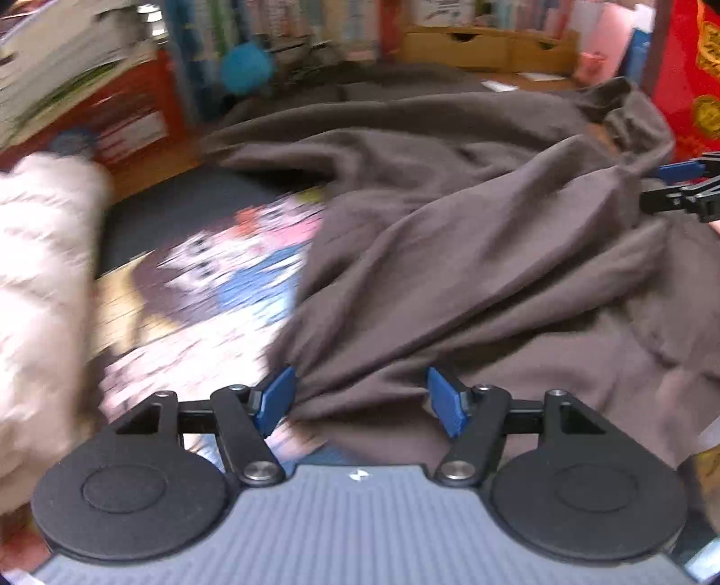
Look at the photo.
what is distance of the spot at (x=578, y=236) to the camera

Roughly 15.7 cm from the viewpoint.

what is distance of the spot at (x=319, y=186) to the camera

Roughly 27.1 cm from the viewpoint.

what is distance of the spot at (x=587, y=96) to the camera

Roughly 40.5 cm from the viewpoint.

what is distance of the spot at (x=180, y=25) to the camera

Roughly 29.8 cm from the viewpoint.

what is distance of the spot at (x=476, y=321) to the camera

Roughly 15.4 cm from the viewpoint.

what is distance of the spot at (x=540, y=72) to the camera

Roughly 55.7 cm from the viewpoint.

